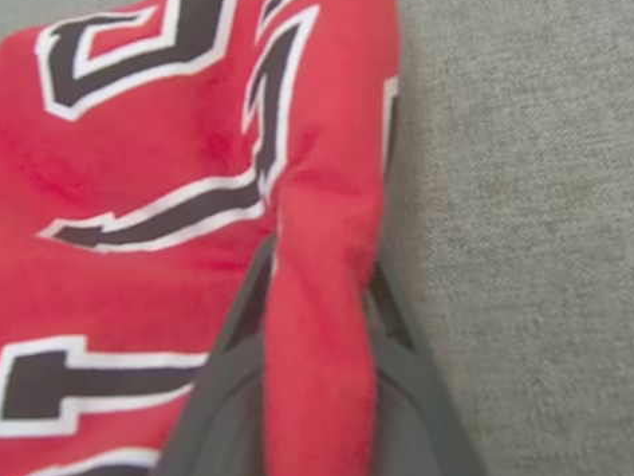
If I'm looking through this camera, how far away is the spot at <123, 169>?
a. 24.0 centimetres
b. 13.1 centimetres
b

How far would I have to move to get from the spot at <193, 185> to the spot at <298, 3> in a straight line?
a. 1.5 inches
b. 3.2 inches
a

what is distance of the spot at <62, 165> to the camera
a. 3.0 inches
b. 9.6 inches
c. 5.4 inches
c

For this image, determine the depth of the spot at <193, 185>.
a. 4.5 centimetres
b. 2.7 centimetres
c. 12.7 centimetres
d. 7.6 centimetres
c

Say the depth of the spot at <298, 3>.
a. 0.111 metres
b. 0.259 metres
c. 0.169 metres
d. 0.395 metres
a

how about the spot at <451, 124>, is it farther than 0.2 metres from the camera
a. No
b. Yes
a

